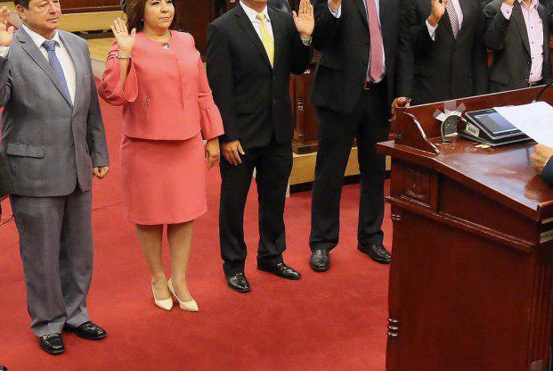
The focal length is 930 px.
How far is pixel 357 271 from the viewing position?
4060 millimetres

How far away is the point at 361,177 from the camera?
13.6ft

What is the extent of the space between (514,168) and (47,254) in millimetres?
1800

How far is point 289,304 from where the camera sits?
12.2 feet

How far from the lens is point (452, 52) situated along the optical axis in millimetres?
4048

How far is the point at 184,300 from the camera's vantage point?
3685 mm

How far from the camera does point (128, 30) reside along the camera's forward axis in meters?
3.54

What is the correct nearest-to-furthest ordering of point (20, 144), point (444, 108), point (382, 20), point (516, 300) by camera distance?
point (516, 300) < point (444, 108) < point (20, 144) < point (382, 20)

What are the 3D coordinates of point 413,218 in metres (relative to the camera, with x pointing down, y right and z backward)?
(0.08, 0.32, -2.13)

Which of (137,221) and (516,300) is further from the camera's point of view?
(137,221)

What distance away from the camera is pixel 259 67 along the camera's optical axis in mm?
3685

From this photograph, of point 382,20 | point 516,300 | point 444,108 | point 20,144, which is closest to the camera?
point 516,300

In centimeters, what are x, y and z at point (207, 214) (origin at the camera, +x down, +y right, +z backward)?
(15, -35, -475)

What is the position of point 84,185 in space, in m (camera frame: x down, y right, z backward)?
(0.00, -0.68, -3.26)

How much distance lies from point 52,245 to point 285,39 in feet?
4.15

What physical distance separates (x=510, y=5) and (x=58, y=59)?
1.94m

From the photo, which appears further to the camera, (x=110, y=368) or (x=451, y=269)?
(x=110, y=368)

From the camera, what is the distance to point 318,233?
4.10 metres

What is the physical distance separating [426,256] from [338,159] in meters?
1.93

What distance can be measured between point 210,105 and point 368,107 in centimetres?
76

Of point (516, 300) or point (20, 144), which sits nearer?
point (516, 300)

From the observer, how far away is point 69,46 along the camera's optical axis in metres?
3.19
